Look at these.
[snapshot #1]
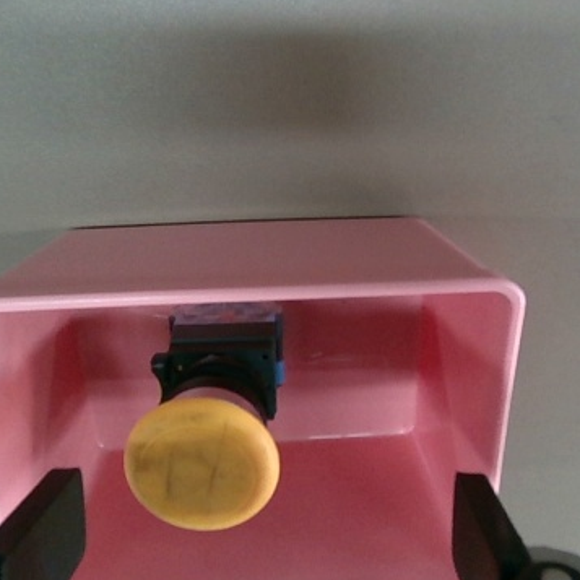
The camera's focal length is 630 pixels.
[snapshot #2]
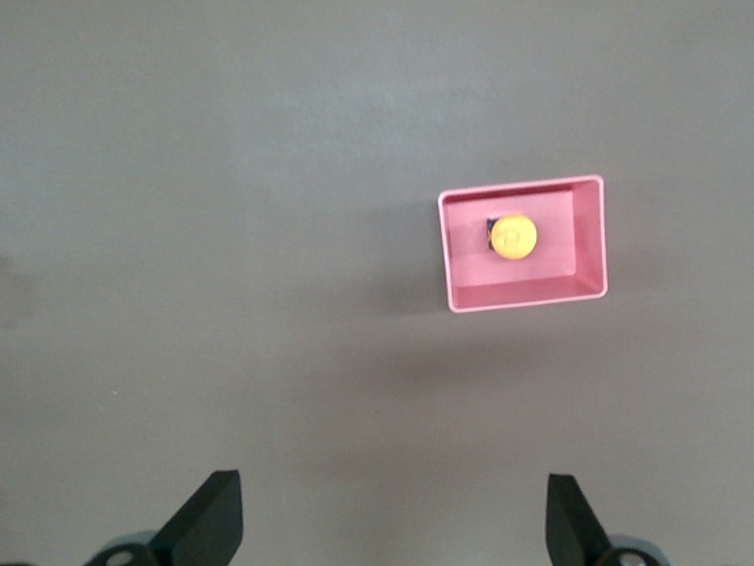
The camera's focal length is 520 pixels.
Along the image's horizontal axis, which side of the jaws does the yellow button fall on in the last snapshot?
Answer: right
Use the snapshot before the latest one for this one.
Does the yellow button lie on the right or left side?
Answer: left
